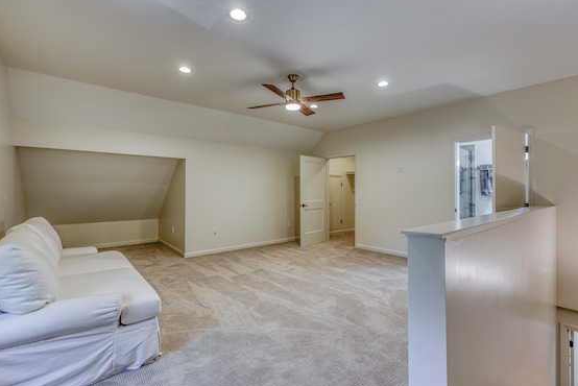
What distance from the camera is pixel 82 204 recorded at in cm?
532

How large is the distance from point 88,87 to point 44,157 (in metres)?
1.56

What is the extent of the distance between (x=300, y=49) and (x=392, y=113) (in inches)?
108

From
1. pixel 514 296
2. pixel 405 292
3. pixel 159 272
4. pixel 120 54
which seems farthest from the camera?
pixel 159 272

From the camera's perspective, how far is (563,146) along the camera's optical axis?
3.21 metres

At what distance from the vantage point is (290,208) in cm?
659

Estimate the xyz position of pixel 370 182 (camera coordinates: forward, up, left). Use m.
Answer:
(5.38, 0.22, -1.67)

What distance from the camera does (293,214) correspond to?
6.68m

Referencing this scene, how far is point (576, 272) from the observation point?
310 centimetres

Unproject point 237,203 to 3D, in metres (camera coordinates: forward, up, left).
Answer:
(5.68, -0.24, 1.08)

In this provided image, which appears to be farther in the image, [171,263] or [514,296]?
[171,263]

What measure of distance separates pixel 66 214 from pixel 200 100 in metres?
3.78

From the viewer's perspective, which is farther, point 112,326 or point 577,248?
point 577,248

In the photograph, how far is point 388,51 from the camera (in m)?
2.60

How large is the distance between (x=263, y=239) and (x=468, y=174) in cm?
426

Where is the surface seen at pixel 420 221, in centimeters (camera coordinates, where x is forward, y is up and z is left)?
(457, -50, -230)

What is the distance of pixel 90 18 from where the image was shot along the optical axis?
85.5 inches

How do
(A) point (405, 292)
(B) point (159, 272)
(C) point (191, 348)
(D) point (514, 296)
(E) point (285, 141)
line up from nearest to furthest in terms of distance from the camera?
(D) point (514, 296) → (C) point (191, 348) → (A) point (405, 292) → (B) point (159, 272) → (E) point (285, 141)

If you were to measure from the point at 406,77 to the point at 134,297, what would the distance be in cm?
356

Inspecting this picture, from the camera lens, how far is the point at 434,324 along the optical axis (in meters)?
0.99

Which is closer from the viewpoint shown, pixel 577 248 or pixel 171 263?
pixel 577 248

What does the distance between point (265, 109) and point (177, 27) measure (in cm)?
226

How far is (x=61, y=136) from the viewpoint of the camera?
395 cm
